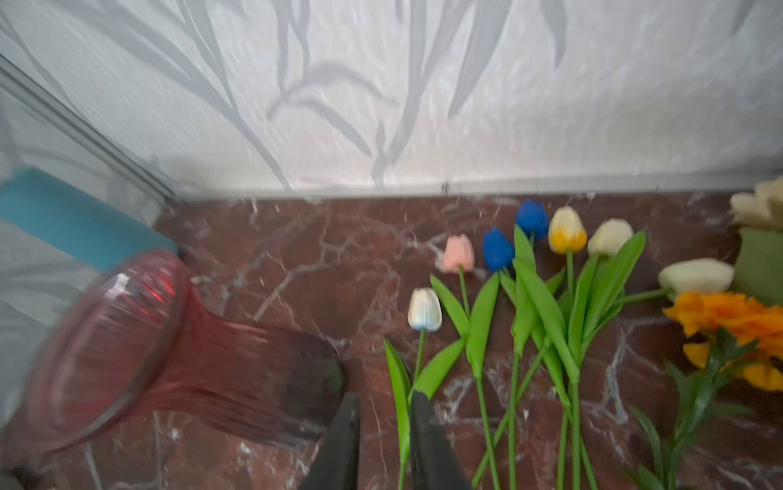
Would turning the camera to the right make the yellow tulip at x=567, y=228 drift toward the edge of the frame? No.
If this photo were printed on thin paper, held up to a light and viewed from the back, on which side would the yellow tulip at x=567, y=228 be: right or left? Left.
